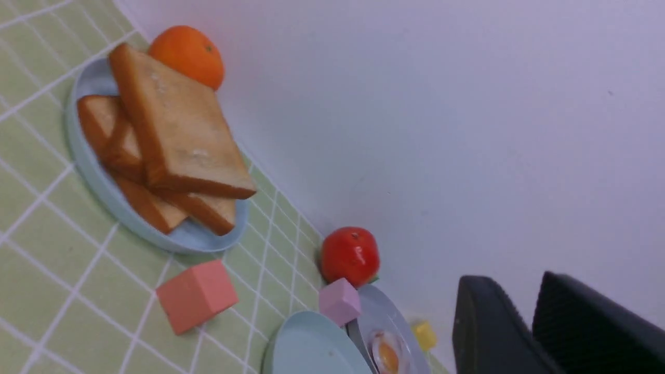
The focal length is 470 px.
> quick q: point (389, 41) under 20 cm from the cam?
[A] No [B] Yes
[A] No
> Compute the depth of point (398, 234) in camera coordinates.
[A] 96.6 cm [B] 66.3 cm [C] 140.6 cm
[B] 66.3 cm
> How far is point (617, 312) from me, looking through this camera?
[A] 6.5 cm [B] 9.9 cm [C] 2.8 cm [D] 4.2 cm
[B] 9.9 cm
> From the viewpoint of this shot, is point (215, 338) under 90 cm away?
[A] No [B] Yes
[B] Yes
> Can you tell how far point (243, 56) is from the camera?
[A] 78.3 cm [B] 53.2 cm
[B] 53.2 cm
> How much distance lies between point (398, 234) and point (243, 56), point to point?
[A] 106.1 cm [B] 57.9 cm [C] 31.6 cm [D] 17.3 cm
[C] 31.6 cm
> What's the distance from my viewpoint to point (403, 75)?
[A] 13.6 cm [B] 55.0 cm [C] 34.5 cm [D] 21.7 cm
[B] 55.0 cm
